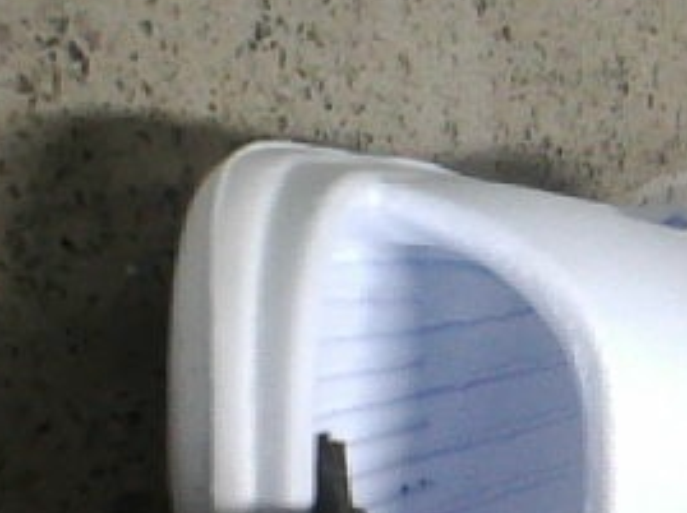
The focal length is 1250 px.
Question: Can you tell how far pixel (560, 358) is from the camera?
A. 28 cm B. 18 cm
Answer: B.

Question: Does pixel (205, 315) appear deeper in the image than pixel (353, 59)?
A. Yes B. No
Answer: B.

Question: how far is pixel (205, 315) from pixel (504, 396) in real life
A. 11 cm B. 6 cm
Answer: B.

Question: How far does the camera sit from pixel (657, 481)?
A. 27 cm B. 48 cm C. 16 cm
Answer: C.

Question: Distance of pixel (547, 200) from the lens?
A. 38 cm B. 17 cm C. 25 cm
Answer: B.

